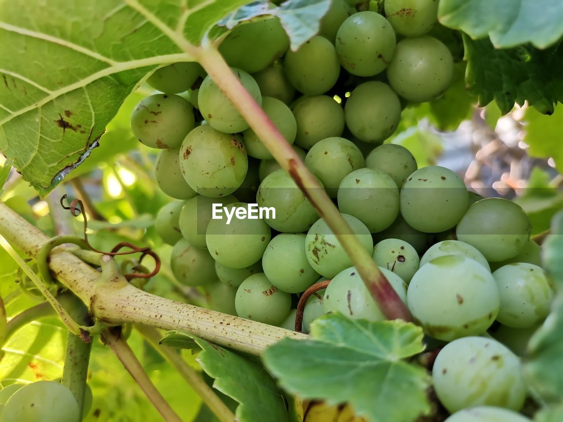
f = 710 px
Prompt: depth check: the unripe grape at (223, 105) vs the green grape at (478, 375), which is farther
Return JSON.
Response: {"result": "unripe grape"}

